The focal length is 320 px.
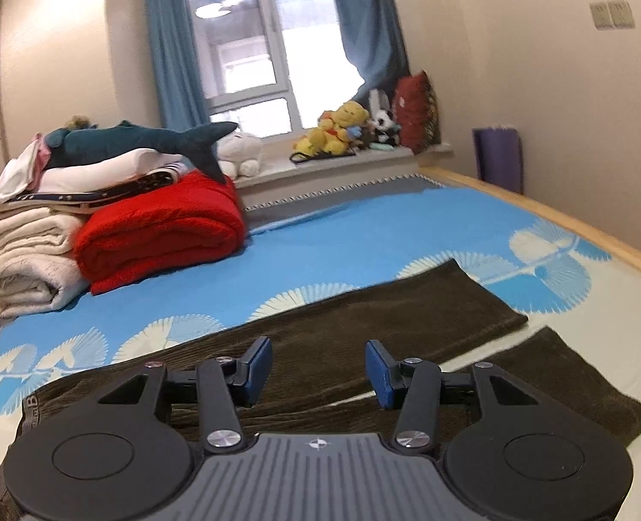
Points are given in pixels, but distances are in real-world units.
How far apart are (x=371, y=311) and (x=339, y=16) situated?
6.603 ft

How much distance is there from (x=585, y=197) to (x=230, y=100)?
214.6 centimetres

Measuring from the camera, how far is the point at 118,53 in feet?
3.726

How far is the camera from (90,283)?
0.903 metres

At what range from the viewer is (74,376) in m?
0.489

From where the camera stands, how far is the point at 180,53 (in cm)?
162.5

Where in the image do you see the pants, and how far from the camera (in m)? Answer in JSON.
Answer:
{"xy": [365, 321], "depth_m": 0.519}

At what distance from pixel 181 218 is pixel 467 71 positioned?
4.736 feet

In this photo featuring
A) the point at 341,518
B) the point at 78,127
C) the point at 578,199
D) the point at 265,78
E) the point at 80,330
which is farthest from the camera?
the point at 265,78

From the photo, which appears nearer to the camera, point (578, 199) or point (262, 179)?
point (578, 199)

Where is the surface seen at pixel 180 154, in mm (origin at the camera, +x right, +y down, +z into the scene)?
(-495, -377, 1023)

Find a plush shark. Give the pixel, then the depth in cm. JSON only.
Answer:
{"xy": [142, 141], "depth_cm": 95.9}

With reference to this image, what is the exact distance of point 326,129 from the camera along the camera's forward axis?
61.09 inches

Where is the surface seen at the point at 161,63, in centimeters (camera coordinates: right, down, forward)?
(-101.2, -126.7, 158.8)

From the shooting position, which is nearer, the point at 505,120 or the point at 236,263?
the point at 236,263

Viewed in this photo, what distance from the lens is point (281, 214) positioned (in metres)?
1.247

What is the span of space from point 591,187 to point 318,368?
1102 mm

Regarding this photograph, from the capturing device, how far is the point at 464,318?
0.469 meters

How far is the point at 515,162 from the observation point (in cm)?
114.2
